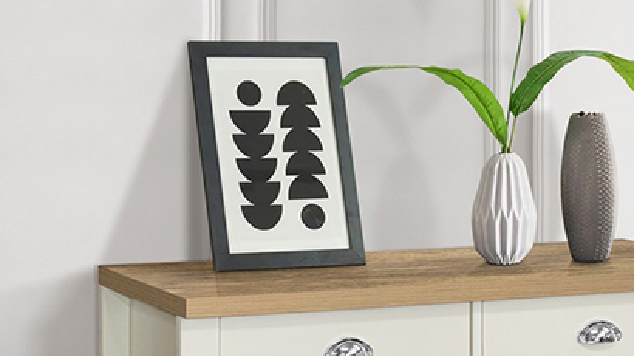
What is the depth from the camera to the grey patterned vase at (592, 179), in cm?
463.5
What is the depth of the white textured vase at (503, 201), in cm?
456.0
